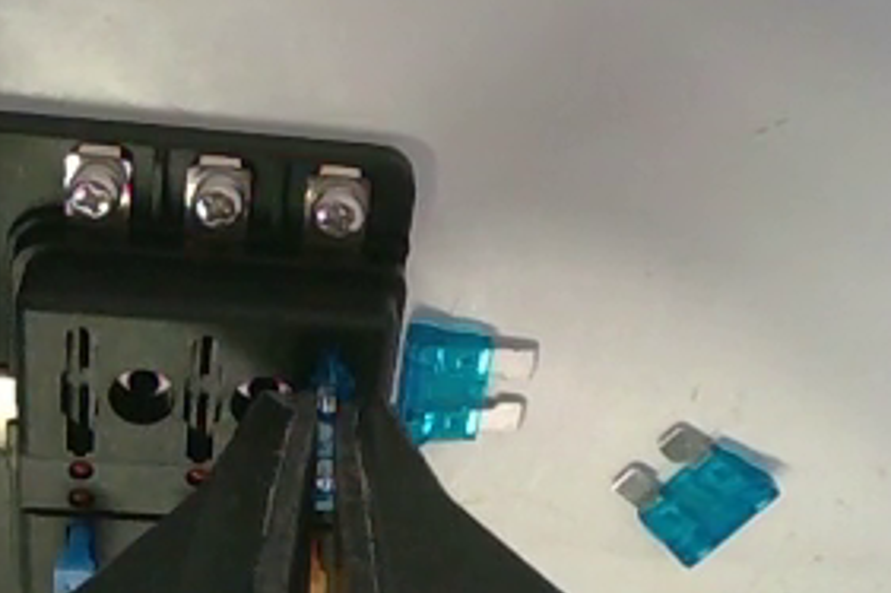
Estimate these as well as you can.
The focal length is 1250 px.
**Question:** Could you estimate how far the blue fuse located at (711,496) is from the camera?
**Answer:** 0.18 m.

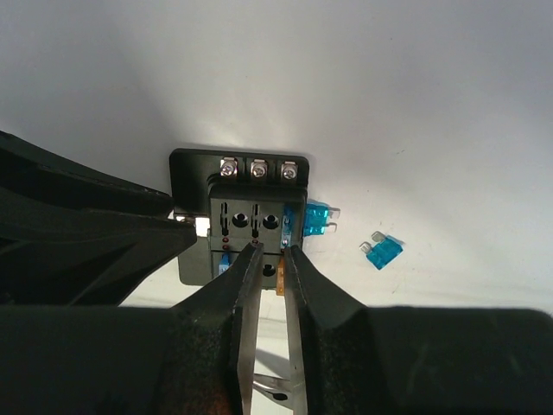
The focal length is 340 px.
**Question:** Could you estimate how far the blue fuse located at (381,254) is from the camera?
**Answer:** 0.20 m.

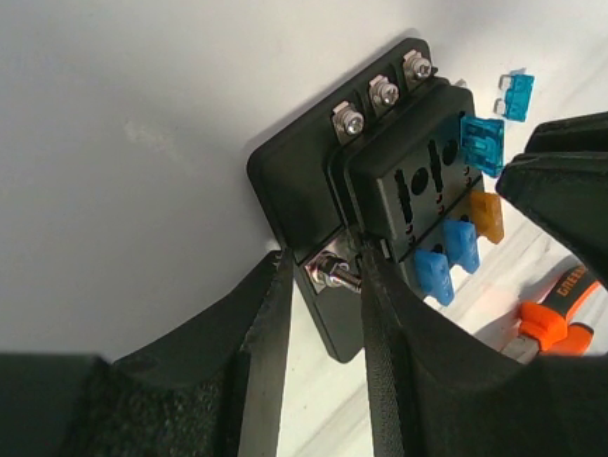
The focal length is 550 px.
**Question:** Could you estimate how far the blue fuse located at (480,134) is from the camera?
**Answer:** 0.16 m.

